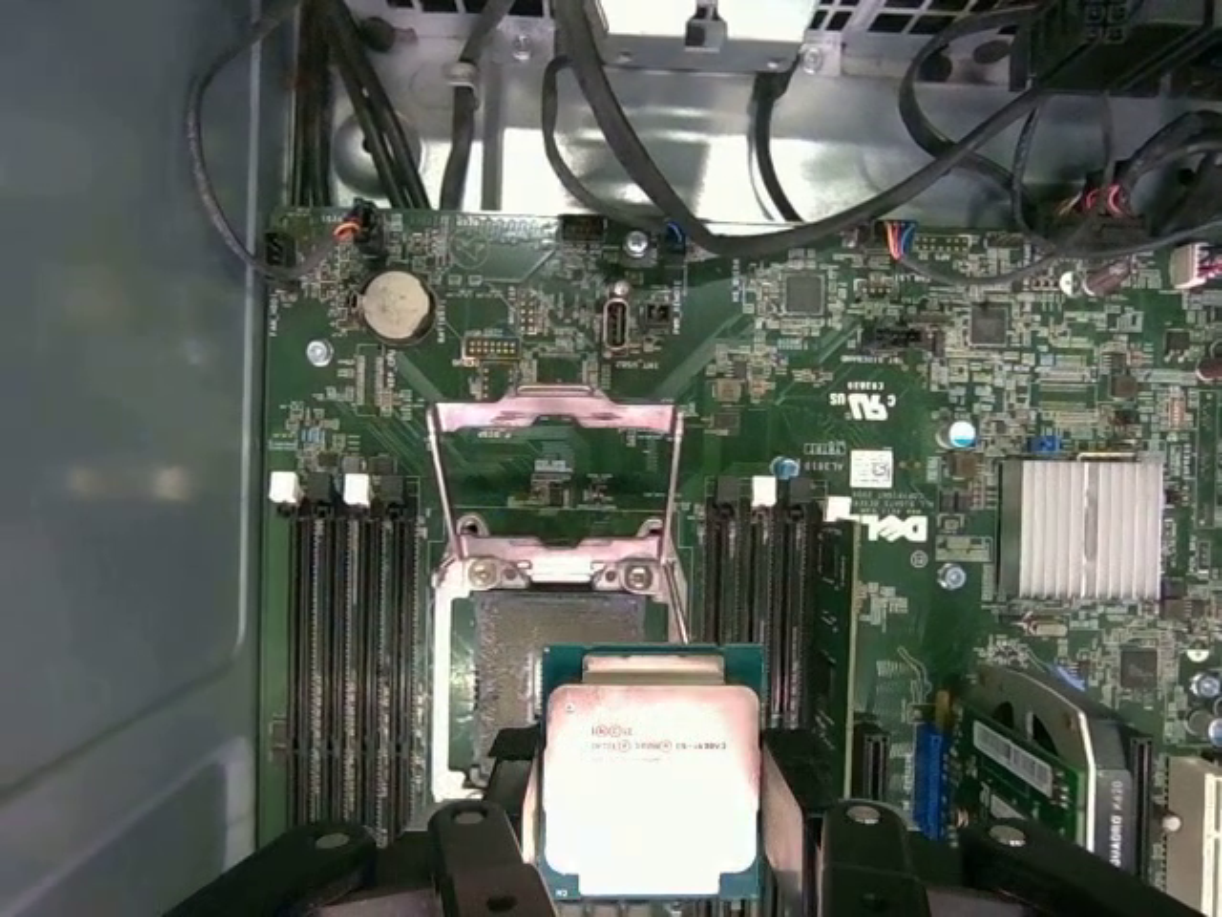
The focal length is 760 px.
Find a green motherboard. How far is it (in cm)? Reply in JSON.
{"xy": [860, 325], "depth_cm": 23.4}
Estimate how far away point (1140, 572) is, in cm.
22.7
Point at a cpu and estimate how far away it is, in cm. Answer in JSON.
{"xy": [650, 784], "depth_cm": 14.3}
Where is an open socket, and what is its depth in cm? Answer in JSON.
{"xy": [512, 640], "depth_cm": 22.9}
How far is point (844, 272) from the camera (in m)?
0.234
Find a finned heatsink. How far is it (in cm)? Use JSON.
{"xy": [1079, 526], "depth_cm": 22.7}
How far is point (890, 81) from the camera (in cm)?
24.8
